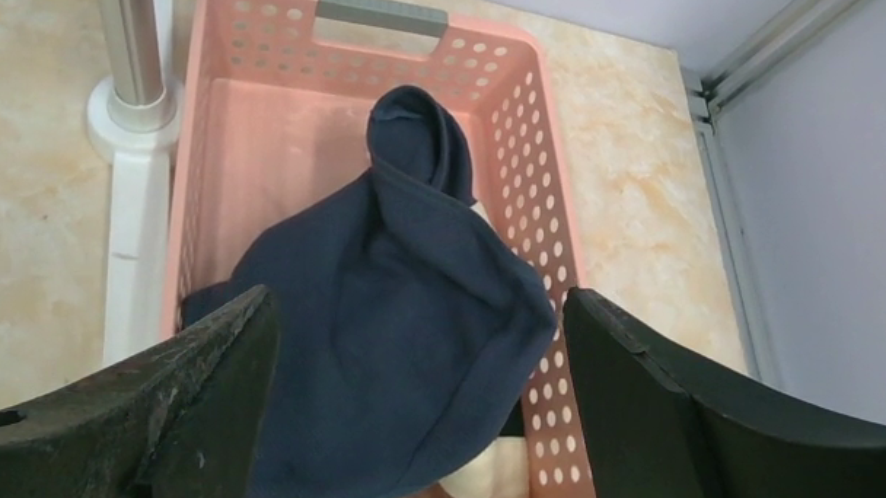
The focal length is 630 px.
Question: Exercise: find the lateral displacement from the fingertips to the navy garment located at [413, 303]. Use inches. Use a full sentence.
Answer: Relative to the jaws, the side-to-side position of the navy garment located at [413, 303] is 0.4 in left.

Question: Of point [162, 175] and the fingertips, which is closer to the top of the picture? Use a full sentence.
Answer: Point [162, 175] is nearer the top of the picture than the fingertips.

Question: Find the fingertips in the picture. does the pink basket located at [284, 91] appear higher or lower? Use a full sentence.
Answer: The pink basket located at [284, 91] is higher in the picture.

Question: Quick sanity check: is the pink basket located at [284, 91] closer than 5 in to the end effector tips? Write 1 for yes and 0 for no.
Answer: 0

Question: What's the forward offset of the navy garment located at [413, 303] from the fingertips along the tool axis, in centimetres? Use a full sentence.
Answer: Counting only the direction the gripper points, the navy garment located at [413, 303] is ahead of the jaw tips by 8.6 cm.

